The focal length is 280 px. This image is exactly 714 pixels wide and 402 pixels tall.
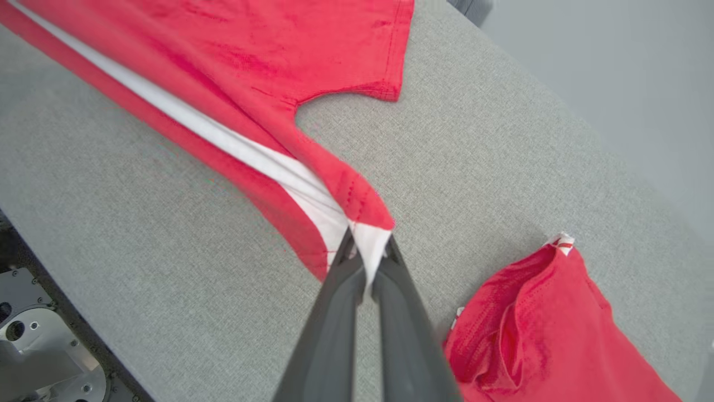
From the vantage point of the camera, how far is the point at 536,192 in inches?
10.62

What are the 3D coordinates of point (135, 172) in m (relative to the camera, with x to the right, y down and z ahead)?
(-0.185, -0.023, 0.225)

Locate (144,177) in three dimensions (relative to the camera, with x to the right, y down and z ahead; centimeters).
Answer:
(-17.7, -1.8, 22.4)

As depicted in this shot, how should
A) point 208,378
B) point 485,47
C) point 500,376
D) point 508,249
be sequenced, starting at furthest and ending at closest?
point 485,47, point 508,249, point 208,378, point 500,376

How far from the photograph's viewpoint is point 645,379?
0.711 feet

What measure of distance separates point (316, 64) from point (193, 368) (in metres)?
0.276

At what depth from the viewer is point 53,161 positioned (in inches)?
8.83

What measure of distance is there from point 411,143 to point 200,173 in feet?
0.616

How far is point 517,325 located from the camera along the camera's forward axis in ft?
0.613

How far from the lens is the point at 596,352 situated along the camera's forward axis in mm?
197

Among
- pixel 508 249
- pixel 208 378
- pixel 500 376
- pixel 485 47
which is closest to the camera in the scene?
pixel 500 376

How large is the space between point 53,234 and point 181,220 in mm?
110

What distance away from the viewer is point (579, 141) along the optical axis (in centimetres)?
30.6

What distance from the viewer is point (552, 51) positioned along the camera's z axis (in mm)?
529

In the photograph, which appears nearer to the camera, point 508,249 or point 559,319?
point 559,319

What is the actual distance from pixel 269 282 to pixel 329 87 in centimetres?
18.0

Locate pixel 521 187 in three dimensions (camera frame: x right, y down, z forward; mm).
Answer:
(162, -12, 268)

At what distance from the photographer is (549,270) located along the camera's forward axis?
0.630ft

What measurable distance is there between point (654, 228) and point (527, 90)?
20.9 centimetres

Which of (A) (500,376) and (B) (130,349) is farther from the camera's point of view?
(B) (130,349)

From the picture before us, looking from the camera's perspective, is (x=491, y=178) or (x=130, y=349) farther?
(x=491, y=178)

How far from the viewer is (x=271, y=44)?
0.256m

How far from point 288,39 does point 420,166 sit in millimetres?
175
